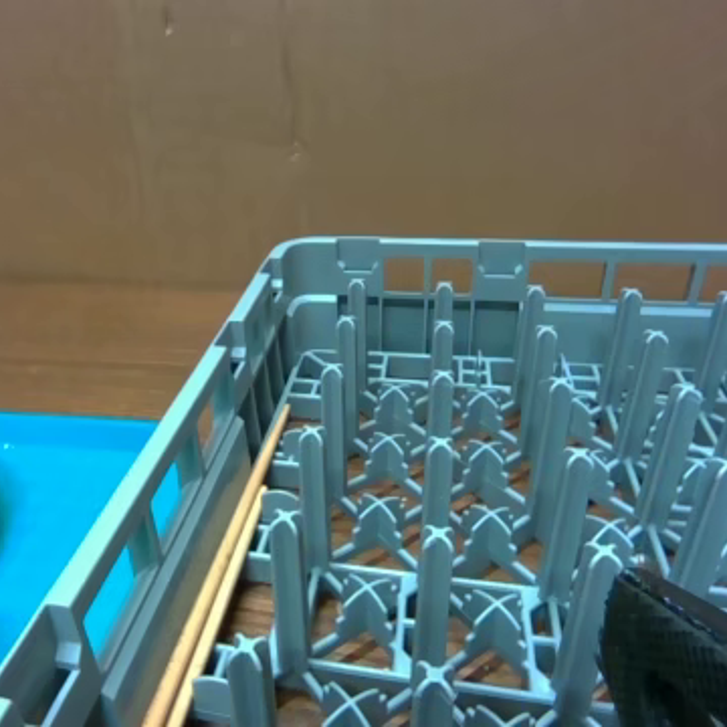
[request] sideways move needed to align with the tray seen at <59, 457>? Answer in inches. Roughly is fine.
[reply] 6 inches left
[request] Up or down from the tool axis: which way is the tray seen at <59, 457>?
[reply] down
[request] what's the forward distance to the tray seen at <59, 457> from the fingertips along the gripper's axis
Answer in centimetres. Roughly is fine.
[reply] 28 centimetres
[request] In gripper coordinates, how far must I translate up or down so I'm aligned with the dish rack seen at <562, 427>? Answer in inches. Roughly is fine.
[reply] 3 inches down
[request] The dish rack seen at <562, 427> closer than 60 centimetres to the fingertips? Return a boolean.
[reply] true
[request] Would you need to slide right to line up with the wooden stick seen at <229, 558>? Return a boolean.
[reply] false
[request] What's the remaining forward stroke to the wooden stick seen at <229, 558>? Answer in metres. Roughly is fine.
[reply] 0.17 metres
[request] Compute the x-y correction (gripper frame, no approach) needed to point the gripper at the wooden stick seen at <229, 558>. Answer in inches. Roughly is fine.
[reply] 1 inch left, 6 inches down
